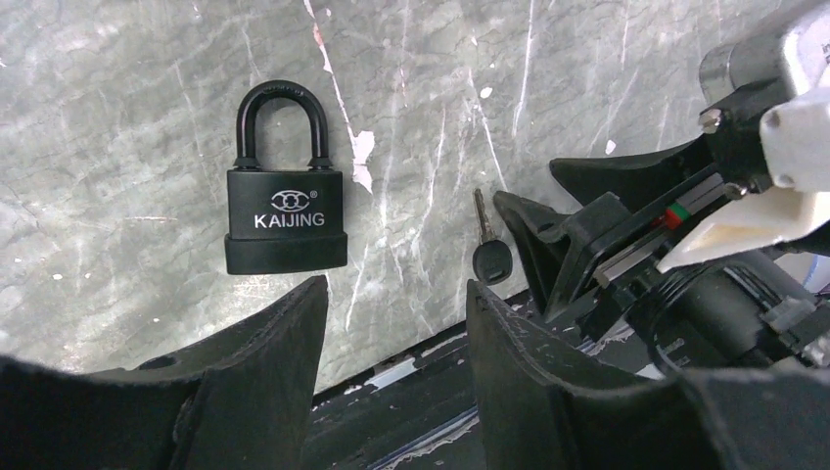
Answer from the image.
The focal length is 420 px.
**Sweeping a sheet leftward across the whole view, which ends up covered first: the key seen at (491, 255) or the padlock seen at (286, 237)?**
the key

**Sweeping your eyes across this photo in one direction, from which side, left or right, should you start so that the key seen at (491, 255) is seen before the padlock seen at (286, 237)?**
right

